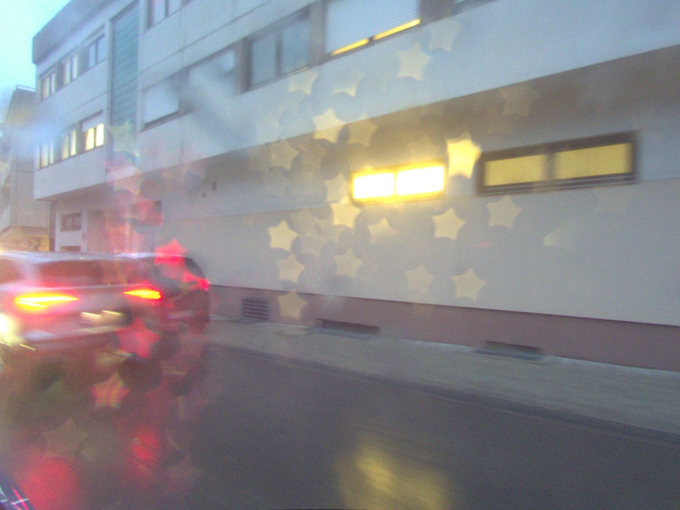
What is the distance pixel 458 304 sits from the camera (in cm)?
725

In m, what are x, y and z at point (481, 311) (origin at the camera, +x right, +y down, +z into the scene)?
(2.30, 0.90, 7.04)

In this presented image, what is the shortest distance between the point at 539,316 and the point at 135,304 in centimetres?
562

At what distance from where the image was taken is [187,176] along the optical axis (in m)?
12.5

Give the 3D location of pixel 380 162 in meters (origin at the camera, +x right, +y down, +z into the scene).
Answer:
(0.78, -1.74, 8.31)

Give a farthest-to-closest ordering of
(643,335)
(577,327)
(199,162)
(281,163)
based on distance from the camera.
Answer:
1. (199,162)
2. (281,163)
3. (577,327)
4. (643,335)

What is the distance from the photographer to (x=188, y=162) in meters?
10.9

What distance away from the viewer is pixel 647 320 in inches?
224

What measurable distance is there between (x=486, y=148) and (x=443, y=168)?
0.78 meters

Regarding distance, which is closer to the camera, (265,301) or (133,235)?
(265,301)

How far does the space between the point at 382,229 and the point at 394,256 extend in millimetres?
562

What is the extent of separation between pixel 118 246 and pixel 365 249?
13867 mm

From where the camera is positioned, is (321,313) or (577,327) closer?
(577,327)

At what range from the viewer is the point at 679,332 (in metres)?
5.54

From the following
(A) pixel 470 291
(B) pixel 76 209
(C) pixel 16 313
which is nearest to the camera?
(C) pixel 16 313

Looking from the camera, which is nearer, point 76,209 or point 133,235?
point 133,235

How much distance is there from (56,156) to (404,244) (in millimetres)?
16265

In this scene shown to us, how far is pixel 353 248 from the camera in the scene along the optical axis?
8.63 m

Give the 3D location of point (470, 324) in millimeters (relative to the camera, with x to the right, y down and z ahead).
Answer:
(2167, 1130, 7156)

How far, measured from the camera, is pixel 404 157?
8.03 m

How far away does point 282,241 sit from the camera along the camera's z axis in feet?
32.4

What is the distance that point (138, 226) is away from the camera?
14462 mm

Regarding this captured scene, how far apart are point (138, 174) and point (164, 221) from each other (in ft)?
5.22
